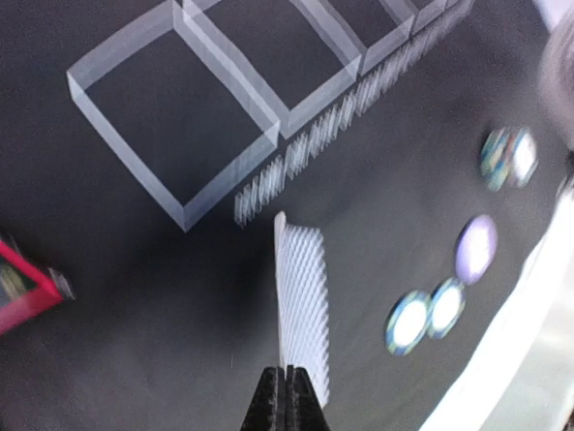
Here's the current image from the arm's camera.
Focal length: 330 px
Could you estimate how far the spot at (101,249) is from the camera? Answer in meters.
~0.142 meters
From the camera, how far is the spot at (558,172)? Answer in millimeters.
~327 millimeters
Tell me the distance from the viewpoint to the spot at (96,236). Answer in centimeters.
~14.1 centimeters
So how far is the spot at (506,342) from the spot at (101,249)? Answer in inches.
~14.4 inches
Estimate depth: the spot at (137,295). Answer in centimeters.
~14.9 centimeters
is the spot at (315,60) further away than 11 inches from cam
No
